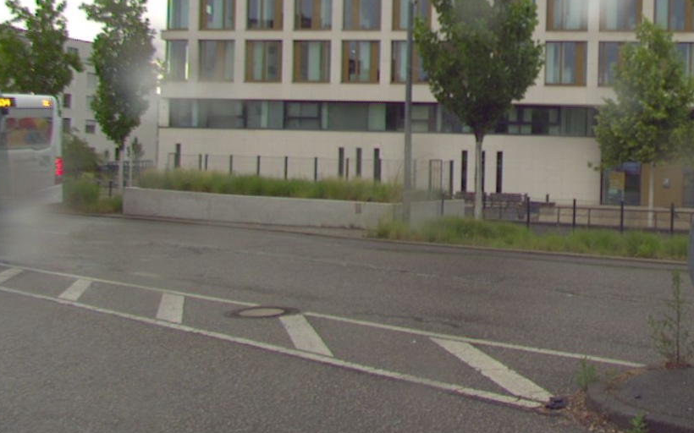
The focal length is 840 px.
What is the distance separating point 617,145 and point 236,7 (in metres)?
34.0

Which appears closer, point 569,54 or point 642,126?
point 642,126

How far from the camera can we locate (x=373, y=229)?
18195 millimetres

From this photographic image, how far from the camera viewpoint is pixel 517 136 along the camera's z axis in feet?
171

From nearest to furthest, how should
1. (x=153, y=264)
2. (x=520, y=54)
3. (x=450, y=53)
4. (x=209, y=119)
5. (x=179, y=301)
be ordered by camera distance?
(x=179, y=301)
(x=153, y=264)
(x=520, y=54)
(x=450, y=53)
(x=209, y=119)

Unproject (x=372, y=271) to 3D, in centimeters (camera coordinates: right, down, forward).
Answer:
(43, 81, 1320)

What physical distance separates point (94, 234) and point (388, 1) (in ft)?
117

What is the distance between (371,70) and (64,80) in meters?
24.7

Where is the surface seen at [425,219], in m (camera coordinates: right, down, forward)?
(1.73, 0.07, 18.51)

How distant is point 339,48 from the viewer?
177 feet

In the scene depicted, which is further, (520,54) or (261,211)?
(261,211)

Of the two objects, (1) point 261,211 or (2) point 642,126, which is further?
(2) point 642,126

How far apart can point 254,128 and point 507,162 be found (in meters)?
16.7

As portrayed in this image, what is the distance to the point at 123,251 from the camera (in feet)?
54.7

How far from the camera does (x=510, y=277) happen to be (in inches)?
460

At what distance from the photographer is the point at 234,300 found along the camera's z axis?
10100mm

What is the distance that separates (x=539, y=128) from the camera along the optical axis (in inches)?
2243

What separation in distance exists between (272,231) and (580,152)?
1366 inches

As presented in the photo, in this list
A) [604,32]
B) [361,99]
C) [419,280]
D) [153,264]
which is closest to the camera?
[419,280]

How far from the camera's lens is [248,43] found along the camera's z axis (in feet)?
184

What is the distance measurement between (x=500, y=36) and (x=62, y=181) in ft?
36.7

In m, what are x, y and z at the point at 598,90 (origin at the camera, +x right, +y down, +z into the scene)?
(15.04, -7.28, 48.70)

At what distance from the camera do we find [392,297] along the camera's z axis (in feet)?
33.6
